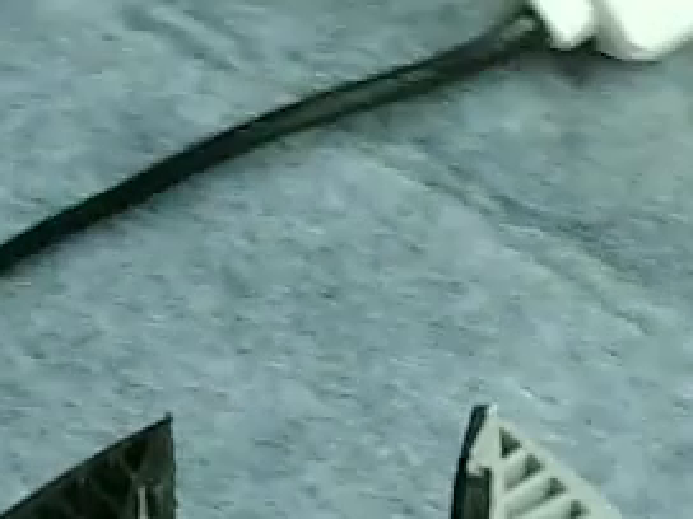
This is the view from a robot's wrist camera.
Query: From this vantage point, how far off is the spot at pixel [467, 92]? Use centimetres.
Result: 20.4 cm
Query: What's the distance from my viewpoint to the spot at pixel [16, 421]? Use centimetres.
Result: 21.5 cm
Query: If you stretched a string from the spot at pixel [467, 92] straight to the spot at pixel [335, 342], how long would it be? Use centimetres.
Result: 5.1 cm
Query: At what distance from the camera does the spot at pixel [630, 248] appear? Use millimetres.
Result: 211 mm
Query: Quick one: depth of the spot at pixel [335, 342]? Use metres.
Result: 0.215 m
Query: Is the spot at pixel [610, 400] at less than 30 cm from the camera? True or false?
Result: True
